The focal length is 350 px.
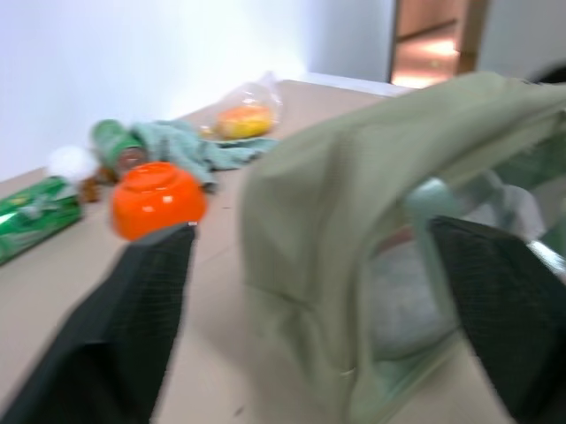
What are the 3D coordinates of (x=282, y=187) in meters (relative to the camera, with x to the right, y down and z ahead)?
(-0.001, -0.010, 0.147)

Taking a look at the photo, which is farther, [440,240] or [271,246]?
[271,246]

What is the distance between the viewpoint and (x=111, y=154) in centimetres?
47.2

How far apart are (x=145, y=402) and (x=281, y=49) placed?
87.3 cm

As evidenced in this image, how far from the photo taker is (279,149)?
156 millimetres

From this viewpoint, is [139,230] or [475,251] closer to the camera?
[475,251]

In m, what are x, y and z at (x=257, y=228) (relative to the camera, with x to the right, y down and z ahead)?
(-0.012, 0.008, 0.162)

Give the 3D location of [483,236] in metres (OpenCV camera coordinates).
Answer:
(0.044, 0.006, 0.078)

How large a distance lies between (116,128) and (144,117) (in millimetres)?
130

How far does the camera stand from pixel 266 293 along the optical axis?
179 mm

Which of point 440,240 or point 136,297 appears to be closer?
point 136,297

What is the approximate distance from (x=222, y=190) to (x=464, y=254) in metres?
0.386

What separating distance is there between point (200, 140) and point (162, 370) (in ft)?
1.484

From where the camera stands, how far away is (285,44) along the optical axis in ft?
2.737

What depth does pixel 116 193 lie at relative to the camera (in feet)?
1.252

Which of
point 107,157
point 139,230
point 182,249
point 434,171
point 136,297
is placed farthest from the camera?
point 107,157

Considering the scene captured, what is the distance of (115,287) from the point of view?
65 millimetres

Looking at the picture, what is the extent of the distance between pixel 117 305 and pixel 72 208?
40.1 centimetres

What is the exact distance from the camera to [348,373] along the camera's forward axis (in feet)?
0.514

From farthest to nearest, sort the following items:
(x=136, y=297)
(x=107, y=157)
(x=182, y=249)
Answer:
1. (x=107, y=157)
2. (x=182, y=249)
3. (x=136, y=297)

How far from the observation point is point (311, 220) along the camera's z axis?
145 mm

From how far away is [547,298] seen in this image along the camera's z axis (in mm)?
62

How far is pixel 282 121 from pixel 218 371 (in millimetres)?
483
